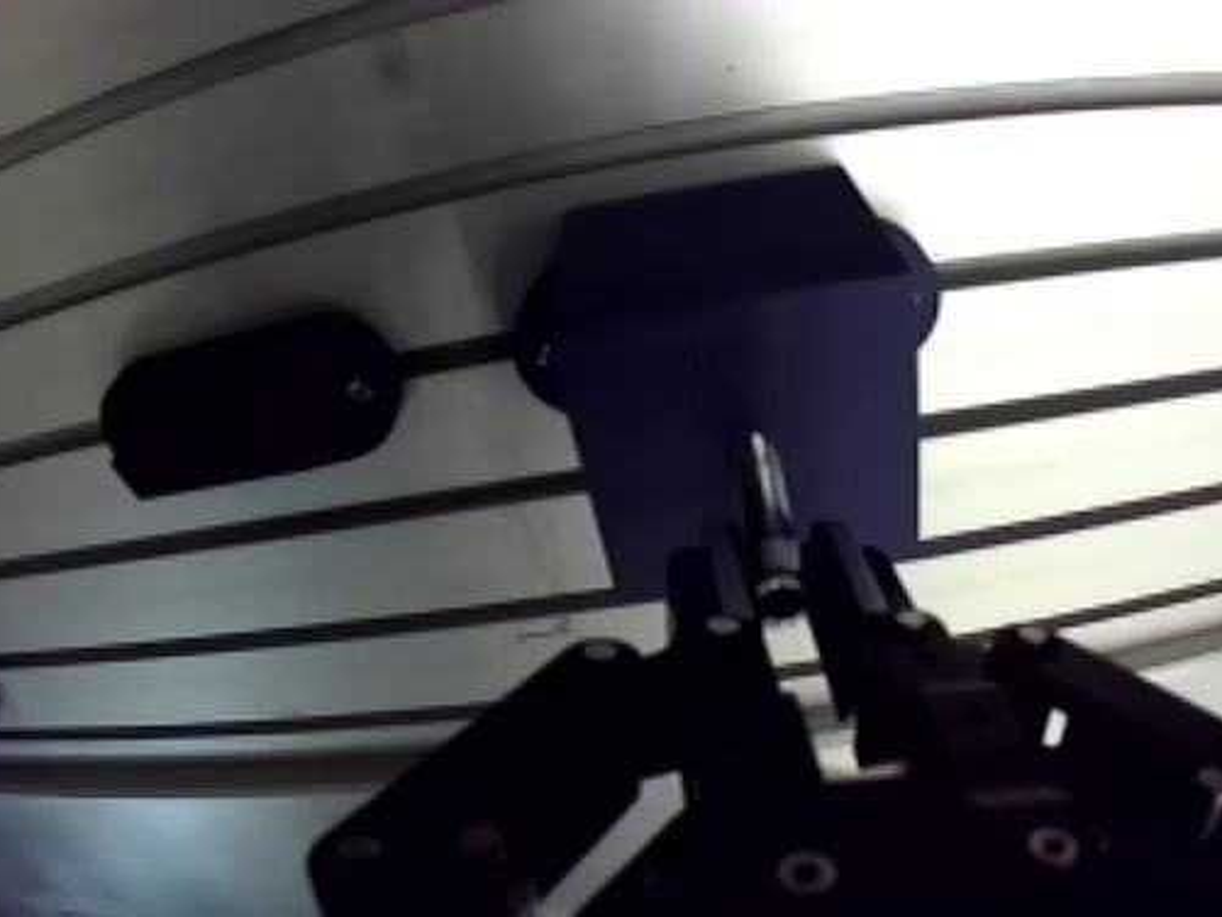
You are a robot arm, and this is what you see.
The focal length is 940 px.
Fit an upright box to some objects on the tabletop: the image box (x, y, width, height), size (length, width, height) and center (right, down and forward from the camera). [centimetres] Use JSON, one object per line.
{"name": "black plastic part", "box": [102, 312, 300, 186], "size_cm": [9.7, 4.0, 2.3], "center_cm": [-10.8, -1.6, 26.4]}

